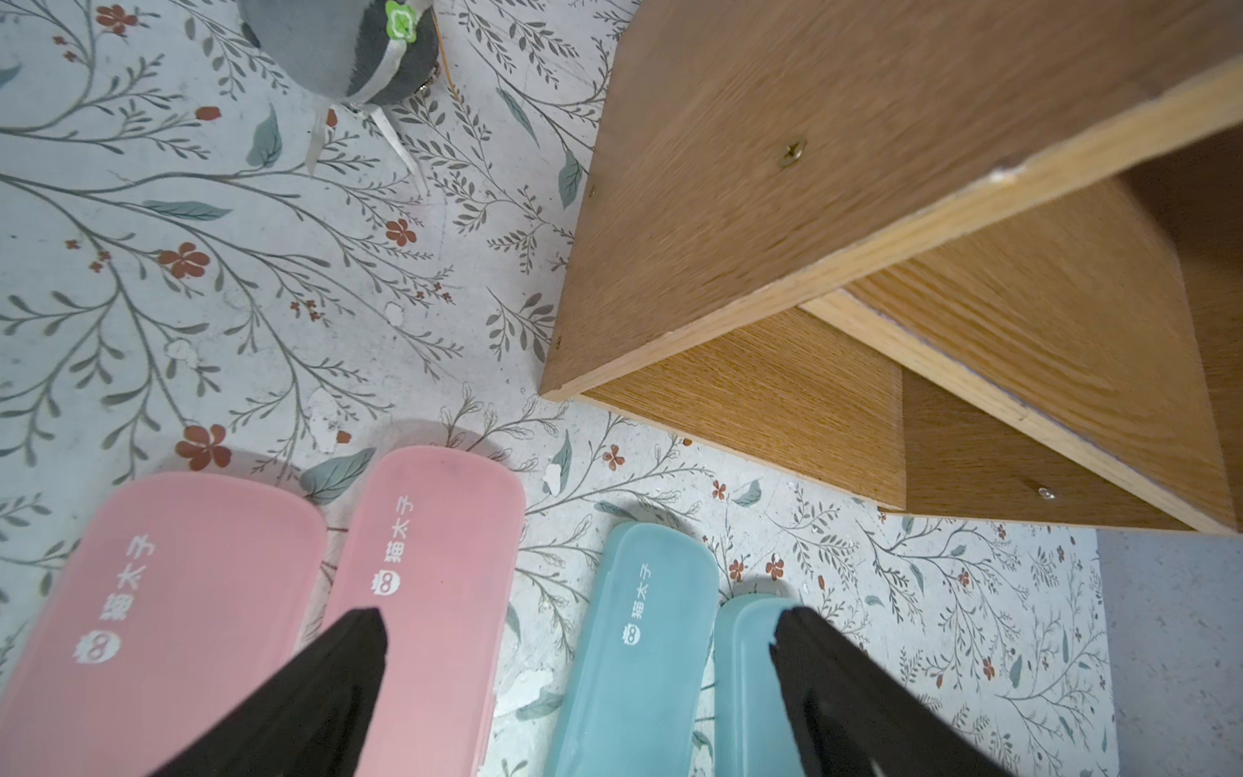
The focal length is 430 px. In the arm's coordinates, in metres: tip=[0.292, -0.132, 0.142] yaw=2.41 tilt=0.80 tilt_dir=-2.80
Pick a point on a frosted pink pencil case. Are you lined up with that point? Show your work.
Frosted pink pencil case: at (429, 557)
Going straight down, the gripper lands at: (478, 555)
Offset right in the image ≈ -0.021 m
Offset up in the image ≈ 0.001 m
Image right, in the arm's axes = (cos(yaw), sin(yaw)) = (cos(2.41), sin(2.41)) = (-0.744, 0.668)
Image up, in the arm's axes = (-sin(yaw), cos(yaw)) = (-0.668, -0.744)
Move = offset right × image right + offset up × image up = -0.021 × (-0.744, 0.668) + 0.001 × (-0.668, -0.744) = (0.015, -0.015) m
Goal = tip + move = (0.292, -0.132) + (0.015, -0.015) = (0.307, -0.147) m
Distance to move = √(0.015² + (-0.015)²) = 0.021 m
Lined up (within 0.02 m)? 0.021 ≥ 0.02, so no
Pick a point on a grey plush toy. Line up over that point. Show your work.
Grey plush toy: at (356, 50)
Going straight down, the gripper lands at: (478, 555)
Offset right in the image ≈ -0.069 m
Offset up in the image ≈ 0.198 m
Image right, in the arm's axes = (cos(yaw), sin(yaw)) = (cos(2.41), sin(2.41)) = (-0.744, 0.668)
Image up, in the arm's axes = (-sin(yaw), cos(yaw)) = (-0.668, -0.744)
Move = offset right × image right + offset up × image up = -0.069 × (-0.744, 0.668) + 0.198 × (-0.668, -0.744) = (-0.081, -0.193) m
Goal = tip + move = (0.292, -0.132) + (-0.081, -0.193) = (0.211, -0.325) m
Distance to move = √((-0.081)² + (-0.193)²) = 0.209 m
Already lined up (within 0.02 m)? 0.209 ≥ 0.02, so no
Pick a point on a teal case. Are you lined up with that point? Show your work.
Teal case: at (632, 697)
Going straight down, the gripper lands at: (478, 555)
Offset right in the image ≈ 0.089 m
Offset up in the image ≈ -0.075 m
Image right, in the arm's axes = (cos(yaw), sin(yaw)) = (cos(2.41), sin(2.41)) = (-0.744, 0.668)
Image up, in the arm's axes = (-sin(yaw), cos(yaw)) = (-0.668, -0.744)
Move = offset right × image right + offset up × image up = 0.089 × (-0.744, 0.668) + (-0.075) × (-0.668, -0.744) = (-0.016, 0.115) m
Goal = tip + move = (0.292, -0.132) + (-0.016, 0.115) = (0.276, -0.017) m
Distance to move = √((-0.016)² + 0.115²) = 0.116 m
Lined up (within 0.02 m)? 0.116 ≥ 0.02, so no
